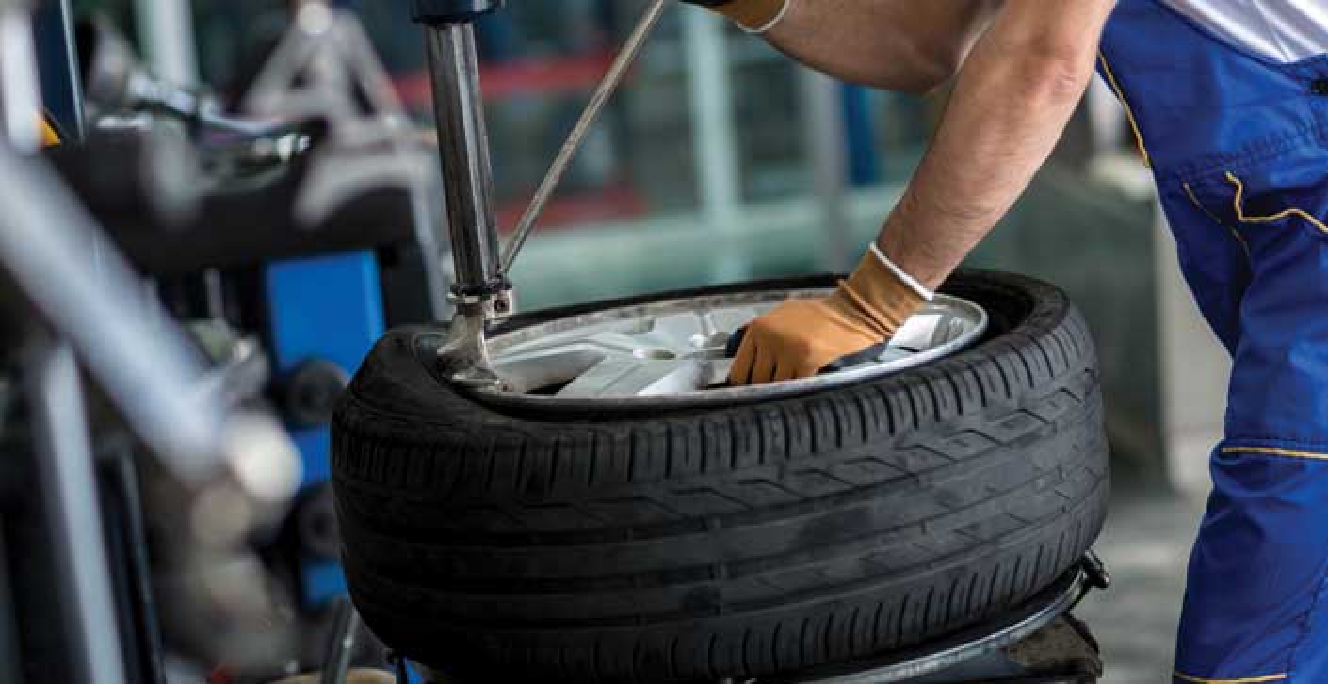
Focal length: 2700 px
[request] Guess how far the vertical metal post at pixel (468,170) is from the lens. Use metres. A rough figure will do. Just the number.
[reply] 2.2
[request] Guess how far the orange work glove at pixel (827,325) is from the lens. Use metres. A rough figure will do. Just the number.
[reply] 2.3
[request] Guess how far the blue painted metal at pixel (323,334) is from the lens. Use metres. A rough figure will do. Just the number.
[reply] 3.6
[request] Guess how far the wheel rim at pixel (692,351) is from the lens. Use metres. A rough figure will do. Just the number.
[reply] 2.5
